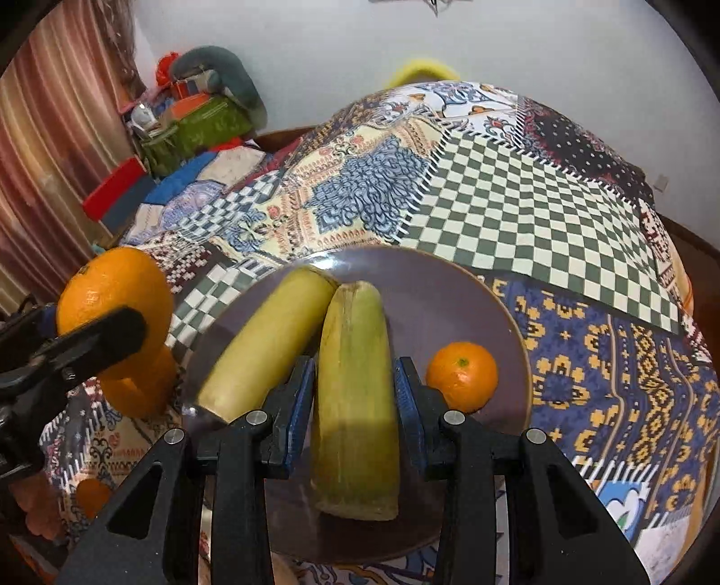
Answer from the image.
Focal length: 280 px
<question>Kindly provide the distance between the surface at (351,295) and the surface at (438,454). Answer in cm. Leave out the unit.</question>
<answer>8.6</answer>
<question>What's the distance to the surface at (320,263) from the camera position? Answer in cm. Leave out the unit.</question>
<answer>19.7</answer>
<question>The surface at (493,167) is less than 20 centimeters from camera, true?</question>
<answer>No</answer>
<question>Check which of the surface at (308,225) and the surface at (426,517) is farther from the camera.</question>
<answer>surface at (308,225)</answer>
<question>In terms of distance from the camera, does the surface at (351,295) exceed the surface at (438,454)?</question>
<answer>Yes</answer>
